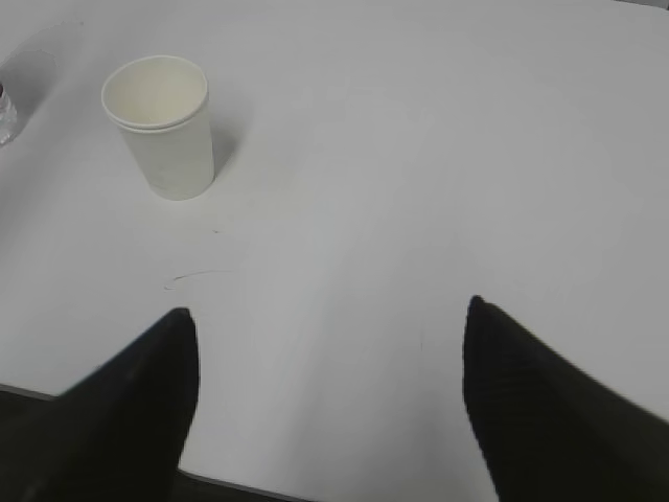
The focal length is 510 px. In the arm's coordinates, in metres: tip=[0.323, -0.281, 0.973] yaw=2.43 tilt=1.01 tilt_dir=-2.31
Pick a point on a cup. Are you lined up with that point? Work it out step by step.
Cup: at (157, 96)
Where the gripper would land if lowered straight down: (312, 478)
Gap right in the picture ≈ -0.119 m
Gap up in the picture ≈ 0.255 m
Picture right, in the arm's axes = (cos(yaw), sin(yaw)) = (cos(2.43), sin(2.43)) = (-0.757, 0.653)
Picture up, in the arm's axes = (-sin(yaw), cos(yaw)) = (-0.653, -0.757)
Move = gap right × picture right + gap up × picture up = -0.119 × (-0.757, 0.653) + 0.255 × (-0.653, -0.757) = (-0.076, -0.271) m
New position = tip + move = (0.323, -0.281) + (-0.076, -0.271) = (0.247, -0.552) m
Length of the move = √((-0.076)² + (-0.271)²) = 0.281 m
Lined up (within 0.02 m)? 0.281 ≥ 0.02, so no
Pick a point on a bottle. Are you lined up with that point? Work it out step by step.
Bottle: at (7, 112)
Where the gripper would land if lowered straight down: (312, 478)
Gap right in the picture ≈ -0.262 m
Gap up in the picture ≈ 0.288 m
Picture right, in the arm's axes = (cos(yaw), sin(yaw)) = (cos(2.43), sin(2.43)) = (-0.757, 0.653)
Picture up, in the arm's axes = (-sin(yaw), cos(yaw)) = (-0.653, -0.757)
Move = gap right × picture right + gap up × picture up = -0.262 × (-0.757, 0.653) + 0.288 × (-0.653, -0.757) = (0.010, -0.389) m
New position = tip + move = (0.323, -0.281) + (0.010, -0.389) = (0.333, -0.670) m
Length of the move = √(0.010² + (-0.389)²) = 0.389 m
Lined up (within 0.02 m)? 0.389 ≥ 0.02, so no
